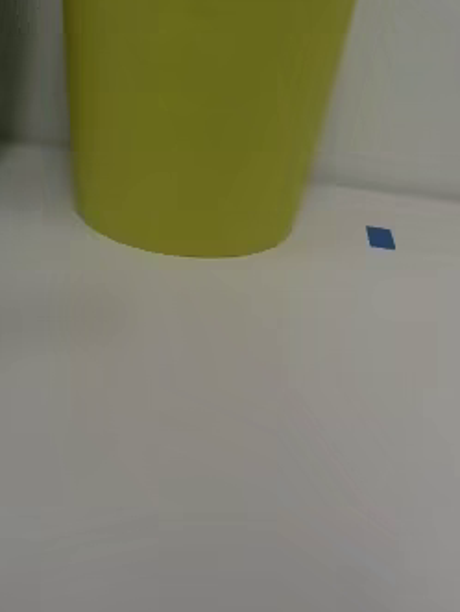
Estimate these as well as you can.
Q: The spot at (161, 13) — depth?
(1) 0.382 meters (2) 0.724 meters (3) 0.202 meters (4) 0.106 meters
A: (1)
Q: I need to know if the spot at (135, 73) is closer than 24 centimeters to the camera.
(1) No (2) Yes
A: (1)
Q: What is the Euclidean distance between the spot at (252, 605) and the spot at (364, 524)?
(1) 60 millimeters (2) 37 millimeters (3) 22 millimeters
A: (1)
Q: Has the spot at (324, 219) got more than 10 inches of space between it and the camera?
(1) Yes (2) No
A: (1)
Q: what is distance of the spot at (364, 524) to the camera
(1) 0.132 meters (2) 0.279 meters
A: (2)
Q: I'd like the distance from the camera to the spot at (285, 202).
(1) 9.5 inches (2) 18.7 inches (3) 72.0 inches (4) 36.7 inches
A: (2)
